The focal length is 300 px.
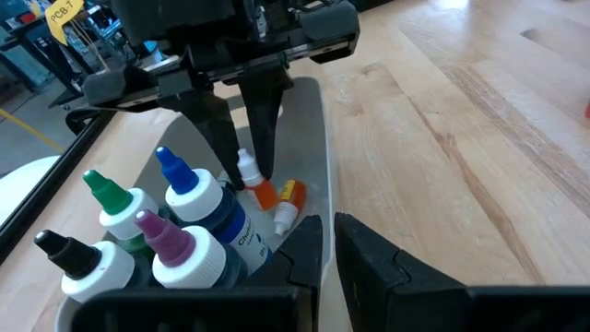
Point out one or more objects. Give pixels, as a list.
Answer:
- tray wall (321, 184)

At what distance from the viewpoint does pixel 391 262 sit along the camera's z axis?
2.70 inches

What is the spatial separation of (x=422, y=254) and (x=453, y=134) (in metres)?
0.122

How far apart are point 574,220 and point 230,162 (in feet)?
0.732

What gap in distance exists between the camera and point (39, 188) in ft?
1.346

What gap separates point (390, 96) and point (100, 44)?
3.956 metres

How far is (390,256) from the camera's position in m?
0.071

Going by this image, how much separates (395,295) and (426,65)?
355mm

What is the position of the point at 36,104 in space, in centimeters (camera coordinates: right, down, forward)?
(-346.9, -85.9, 393.2)

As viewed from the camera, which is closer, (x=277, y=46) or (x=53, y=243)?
(x=53, y=243)

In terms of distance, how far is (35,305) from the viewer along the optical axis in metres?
0.278

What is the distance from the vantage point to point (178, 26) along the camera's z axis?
0.138 meters

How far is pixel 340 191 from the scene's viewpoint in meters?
0.259

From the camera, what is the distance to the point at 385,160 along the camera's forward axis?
266 mm

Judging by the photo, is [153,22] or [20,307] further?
[20,307]

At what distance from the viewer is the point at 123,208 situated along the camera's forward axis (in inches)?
6.36

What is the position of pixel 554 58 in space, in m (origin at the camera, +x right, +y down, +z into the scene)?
(0.252, -0.108, 0.290)

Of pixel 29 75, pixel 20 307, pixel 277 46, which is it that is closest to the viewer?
pixel 277 46
